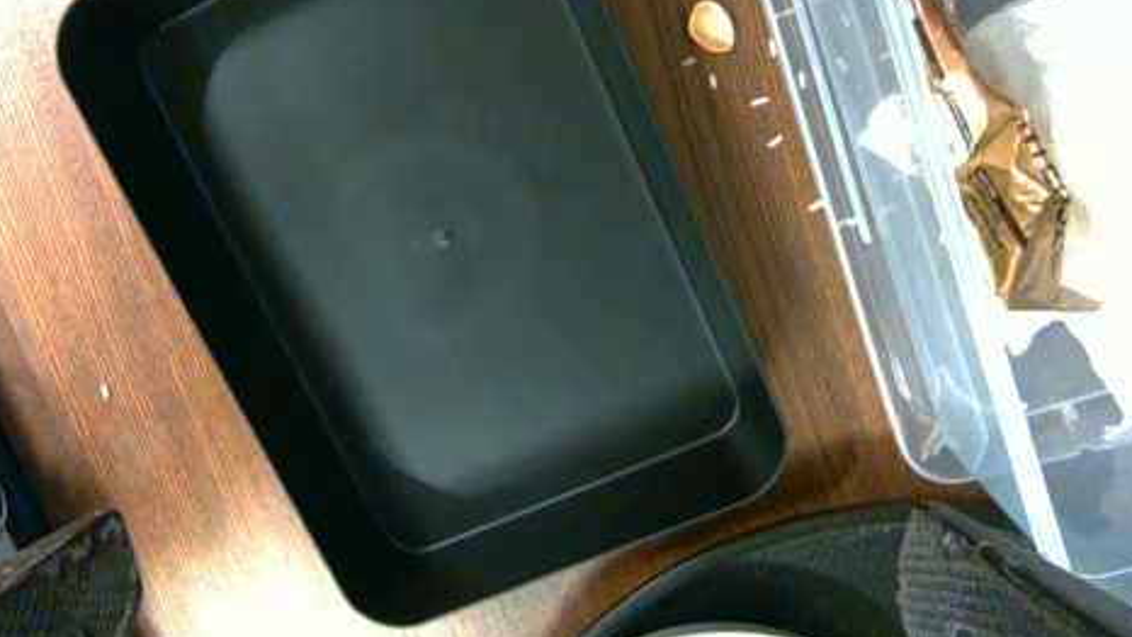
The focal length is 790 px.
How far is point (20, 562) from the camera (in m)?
0.077
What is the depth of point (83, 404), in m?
0.351
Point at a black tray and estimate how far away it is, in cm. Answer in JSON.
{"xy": [353, 79], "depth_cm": 31.4}
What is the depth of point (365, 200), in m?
0.323
